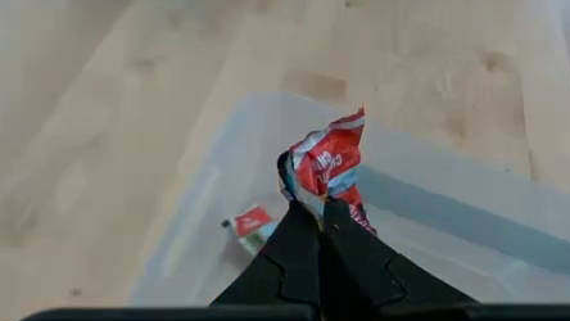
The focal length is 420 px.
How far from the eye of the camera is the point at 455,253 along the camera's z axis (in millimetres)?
259

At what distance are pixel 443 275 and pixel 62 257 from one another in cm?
21.8

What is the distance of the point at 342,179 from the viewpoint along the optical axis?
0.373 feet

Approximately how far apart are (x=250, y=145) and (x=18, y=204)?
0.473 feet

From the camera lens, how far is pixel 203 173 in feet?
0.867

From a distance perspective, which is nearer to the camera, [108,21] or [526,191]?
[526,191]

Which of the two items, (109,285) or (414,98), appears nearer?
(109,285)

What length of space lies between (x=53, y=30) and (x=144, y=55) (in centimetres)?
7.6

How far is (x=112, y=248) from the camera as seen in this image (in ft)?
0.765

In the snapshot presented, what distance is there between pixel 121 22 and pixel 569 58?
385 mm

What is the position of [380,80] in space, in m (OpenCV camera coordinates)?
(0.075, -0.063, 0.325)

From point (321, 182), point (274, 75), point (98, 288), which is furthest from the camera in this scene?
point (274, 75)

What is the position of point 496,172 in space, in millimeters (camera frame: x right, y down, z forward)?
(146, 8, 293)

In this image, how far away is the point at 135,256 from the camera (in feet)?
0.762

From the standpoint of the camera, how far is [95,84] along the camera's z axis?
0.288m

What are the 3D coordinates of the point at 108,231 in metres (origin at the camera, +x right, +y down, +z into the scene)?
(-0.102, 0.041, 0.237)

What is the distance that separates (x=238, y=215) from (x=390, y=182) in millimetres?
104

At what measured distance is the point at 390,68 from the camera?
333 mm

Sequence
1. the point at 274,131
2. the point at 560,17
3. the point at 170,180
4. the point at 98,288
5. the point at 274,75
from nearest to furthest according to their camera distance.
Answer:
the point at 98,288, the point at 170,180, the point at 274,131, the point at 274,75, the point at 560,17

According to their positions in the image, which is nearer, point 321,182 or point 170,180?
point 321,182

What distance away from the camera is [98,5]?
0.328m

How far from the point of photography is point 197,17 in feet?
1.101

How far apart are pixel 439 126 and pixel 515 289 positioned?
0.118 m
